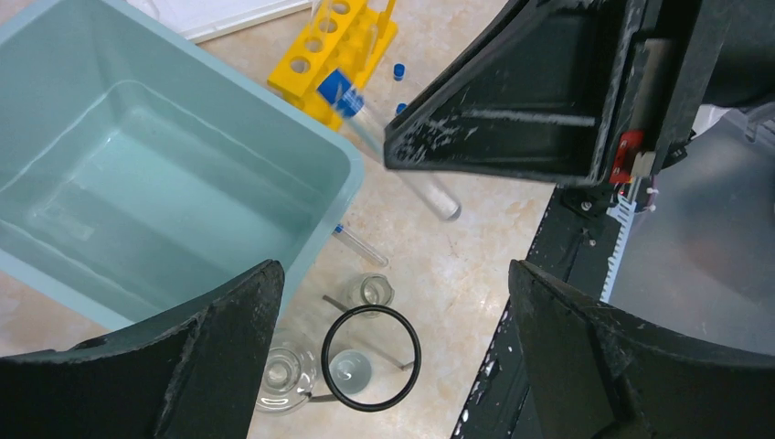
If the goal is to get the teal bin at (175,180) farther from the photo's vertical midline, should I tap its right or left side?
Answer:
right
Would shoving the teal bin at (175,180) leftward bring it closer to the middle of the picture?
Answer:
no
